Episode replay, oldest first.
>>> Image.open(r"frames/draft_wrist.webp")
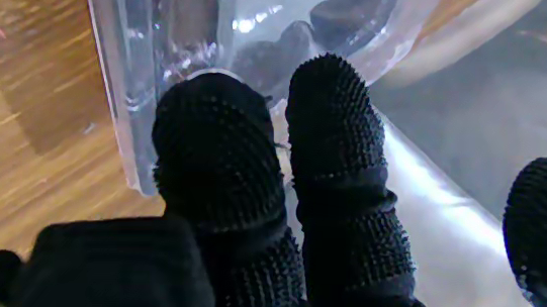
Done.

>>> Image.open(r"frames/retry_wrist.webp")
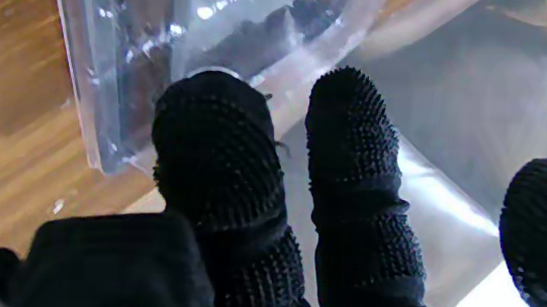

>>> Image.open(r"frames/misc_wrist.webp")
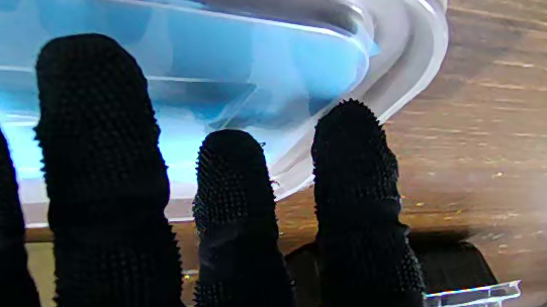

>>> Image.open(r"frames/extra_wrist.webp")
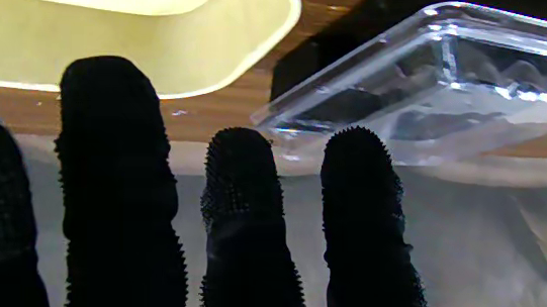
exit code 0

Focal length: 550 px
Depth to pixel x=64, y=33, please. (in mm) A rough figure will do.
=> about 237 millimetres
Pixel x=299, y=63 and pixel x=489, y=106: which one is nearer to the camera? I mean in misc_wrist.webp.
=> pixel x=299, y=63
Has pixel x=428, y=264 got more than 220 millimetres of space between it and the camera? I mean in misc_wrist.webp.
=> yes
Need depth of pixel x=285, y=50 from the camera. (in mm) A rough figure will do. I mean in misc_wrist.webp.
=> about 97 millimetres
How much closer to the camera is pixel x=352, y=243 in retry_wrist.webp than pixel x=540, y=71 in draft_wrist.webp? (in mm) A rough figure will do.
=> 452 millimetres
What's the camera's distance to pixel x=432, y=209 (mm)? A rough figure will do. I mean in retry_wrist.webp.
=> about 467 millimetres
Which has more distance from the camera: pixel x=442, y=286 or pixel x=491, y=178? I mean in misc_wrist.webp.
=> pixel x=442, y=286
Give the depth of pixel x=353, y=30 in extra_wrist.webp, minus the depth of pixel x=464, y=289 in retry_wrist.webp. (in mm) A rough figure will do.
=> -162 millimetres
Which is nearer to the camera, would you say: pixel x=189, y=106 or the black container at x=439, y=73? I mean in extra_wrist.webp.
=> the black container at x=439, y=73
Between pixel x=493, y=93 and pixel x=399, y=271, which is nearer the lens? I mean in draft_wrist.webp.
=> pixel x=399, y=271
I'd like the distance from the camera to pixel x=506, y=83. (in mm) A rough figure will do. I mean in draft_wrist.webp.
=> about 539 millimetres
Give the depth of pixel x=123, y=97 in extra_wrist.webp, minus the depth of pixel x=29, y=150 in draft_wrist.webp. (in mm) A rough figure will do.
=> -126 millimetres
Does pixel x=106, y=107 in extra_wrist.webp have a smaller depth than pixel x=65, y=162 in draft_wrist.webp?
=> yes
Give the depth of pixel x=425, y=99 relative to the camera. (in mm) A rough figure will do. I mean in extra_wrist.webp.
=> about 246 millimetres
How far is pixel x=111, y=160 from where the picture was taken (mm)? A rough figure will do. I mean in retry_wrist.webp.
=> about 207 millimetres
